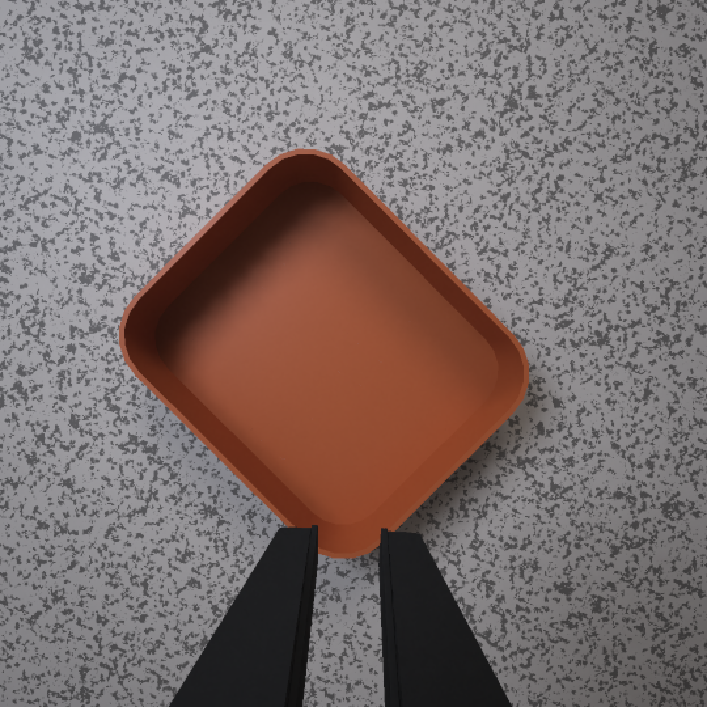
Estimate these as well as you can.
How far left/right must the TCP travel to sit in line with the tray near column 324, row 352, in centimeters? 2.0 cm left
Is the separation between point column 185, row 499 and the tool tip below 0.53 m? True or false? true
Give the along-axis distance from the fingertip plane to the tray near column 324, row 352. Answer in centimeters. 20.3 cm
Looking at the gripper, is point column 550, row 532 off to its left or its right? right
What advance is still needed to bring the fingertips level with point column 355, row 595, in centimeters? 14.7 cm
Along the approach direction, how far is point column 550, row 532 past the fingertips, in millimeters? 167 mm
